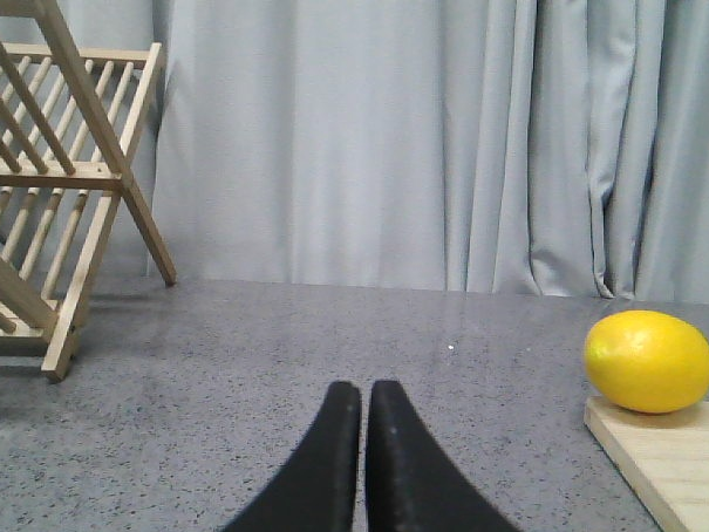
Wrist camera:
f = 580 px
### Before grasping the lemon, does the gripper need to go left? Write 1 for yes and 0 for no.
0

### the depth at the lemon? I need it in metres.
0.346 m

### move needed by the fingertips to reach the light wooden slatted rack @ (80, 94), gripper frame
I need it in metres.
left by 0.209 m, up by 0.033 m, forward by 0.357 m

